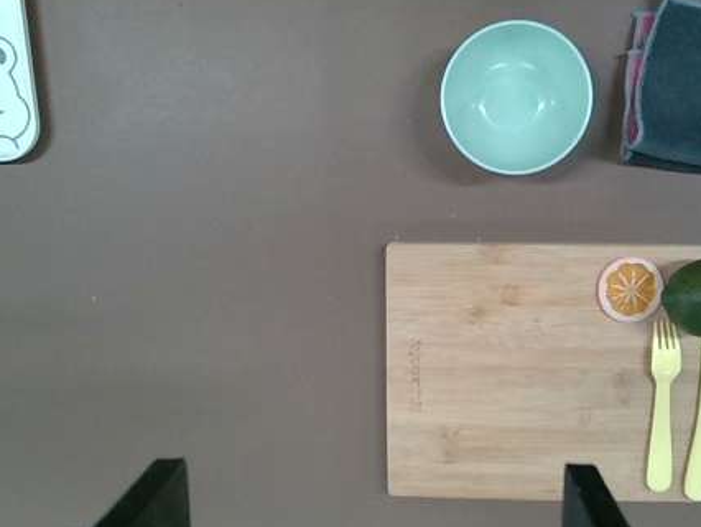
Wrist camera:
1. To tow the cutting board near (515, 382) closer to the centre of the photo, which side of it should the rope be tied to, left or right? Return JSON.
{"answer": "left"}
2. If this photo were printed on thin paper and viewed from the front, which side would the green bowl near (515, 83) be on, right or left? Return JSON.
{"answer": "right"}
